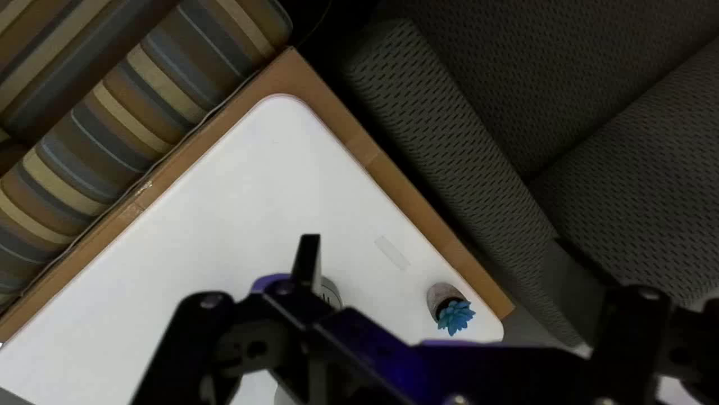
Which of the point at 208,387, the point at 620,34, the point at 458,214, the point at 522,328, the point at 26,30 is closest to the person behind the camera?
the point at 208,387

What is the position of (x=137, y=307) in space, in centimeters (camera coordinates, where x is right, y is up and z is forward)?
(-32.4, -15.1, 60.3)

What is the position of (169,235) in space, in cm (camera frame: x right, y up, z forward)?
(-26.5, -4.3, 57.6)

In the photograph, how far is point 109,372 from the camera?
0.630 meters

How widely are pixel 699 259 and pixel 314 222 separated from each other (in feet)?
2.389

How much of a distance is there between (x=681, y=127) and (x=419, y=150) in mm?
570

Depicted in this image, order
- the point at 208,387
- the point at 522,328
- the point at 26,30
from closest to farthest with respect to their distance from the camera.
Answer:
the point at 208,387
the point at 26,30
the point at 522,328

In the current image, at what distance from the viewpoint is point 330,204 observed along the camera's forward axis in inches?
24.00

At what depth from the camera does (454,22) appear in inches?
30.57

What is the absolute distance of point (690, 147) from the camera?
794mm

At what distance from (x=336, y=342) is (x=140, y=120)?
1.874 ft

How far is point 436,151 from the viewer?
2.159 feet

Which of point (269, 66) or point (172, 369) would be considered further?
point (269, 66)

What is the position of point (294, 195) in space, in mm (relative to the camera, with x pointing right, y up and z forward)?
(-93, 13, 593)

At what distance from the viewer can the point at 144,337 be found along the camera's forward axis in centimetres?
62.2

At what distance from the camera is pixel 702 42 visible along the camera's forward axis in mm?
896

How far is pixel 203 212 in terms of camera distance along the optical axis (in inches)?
22.62

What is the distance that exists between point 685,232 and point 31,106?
43.54 inches

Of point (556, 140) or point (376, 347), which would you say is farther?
point (556, 140)

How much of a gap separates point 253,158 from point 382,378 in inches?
20.40

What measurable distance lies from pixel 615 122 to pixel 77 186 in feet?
3.348

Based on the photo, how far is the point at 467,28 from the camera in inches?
30.94

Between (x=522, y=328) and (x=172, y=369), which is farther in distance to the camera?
(x=522, y=328)
